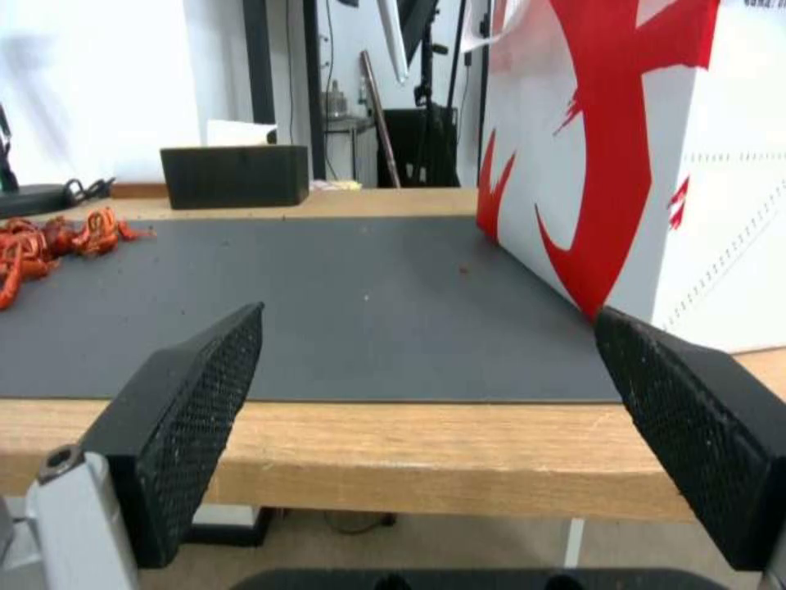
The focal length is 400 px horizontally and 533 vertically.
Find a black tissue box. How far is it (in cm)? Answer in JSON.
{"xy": [236, 174], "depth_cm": 66.5}
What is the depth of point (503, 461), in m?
0.19
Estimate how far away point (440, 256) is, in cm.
44.8
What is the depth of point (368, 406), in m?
0.23
